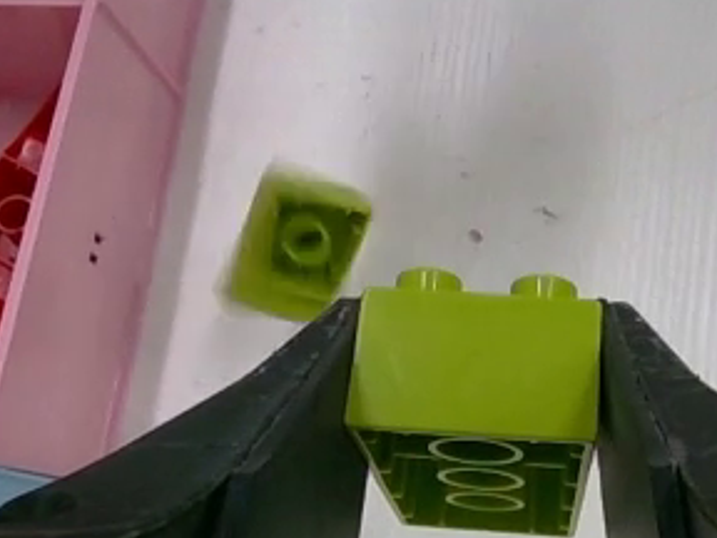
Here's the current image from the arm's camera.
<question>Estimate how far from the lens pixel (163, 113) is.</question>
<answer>38 cm.</answer>
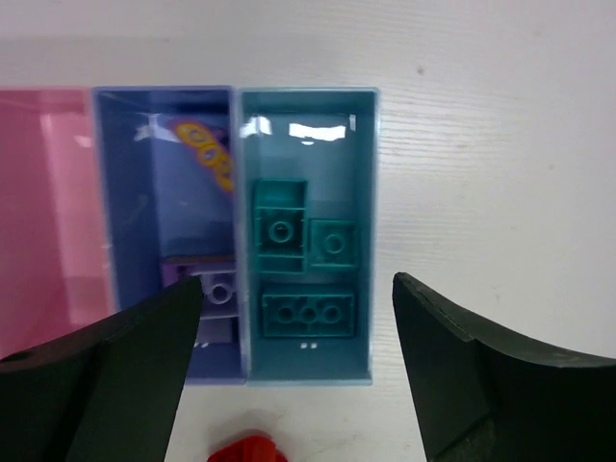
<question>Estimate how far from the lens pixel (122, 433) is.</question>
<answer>9 cm.</answer>
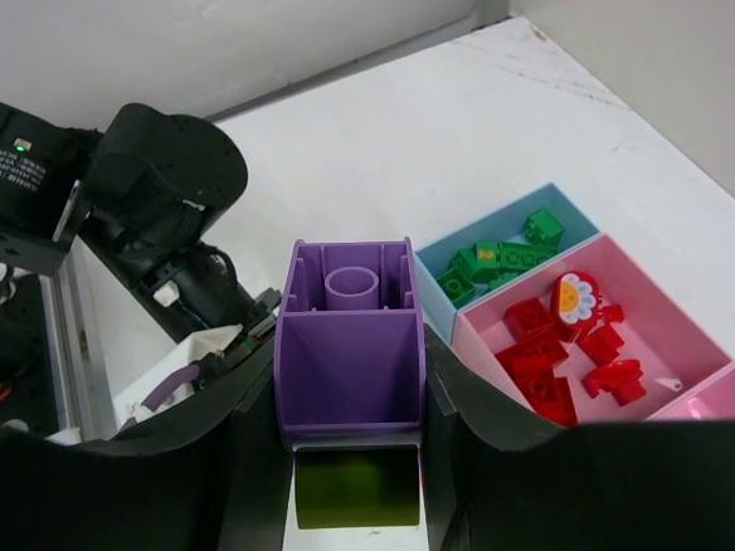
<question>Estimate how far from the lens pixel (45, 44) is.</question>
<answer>59 cm.</answer>
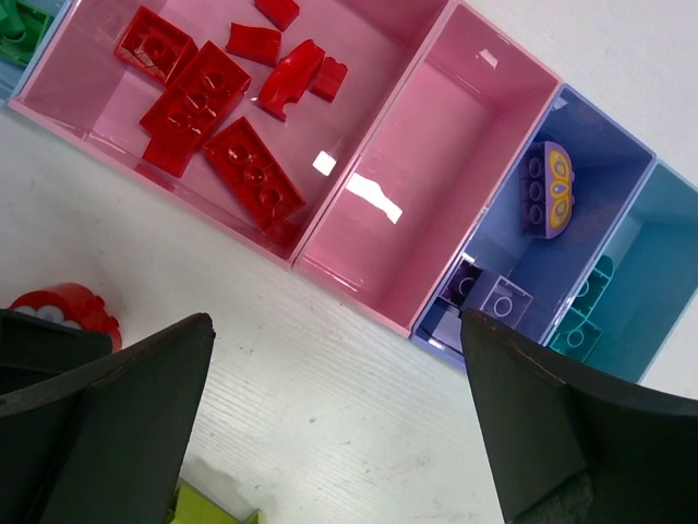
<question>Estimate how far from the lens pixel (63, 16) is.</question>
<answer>19 cm.</answer>
